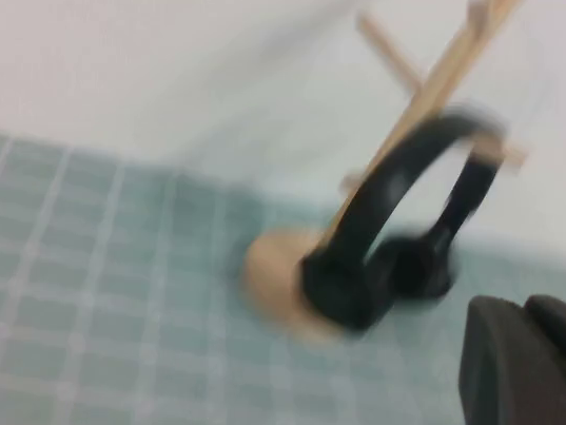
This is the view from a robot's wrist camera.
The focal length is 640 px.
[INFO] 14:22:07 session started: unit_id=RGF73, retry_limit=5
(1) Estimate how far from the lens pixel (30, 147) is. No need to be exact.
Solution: 604 mm
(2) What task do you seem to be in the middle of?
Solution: Hanging or removing headphones
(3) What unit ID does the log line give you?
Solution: RGF73
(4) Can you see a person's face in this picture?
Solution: No, there is no face in view.
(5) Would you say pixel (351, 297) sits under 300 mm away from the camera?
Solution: no
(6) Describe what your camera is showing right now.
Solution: A blurry view shows black headphones on a light wooden stand with pegs and a round base, on a grey-green surface with a grid of pale lines, with a dark gripper tip at the lower right.
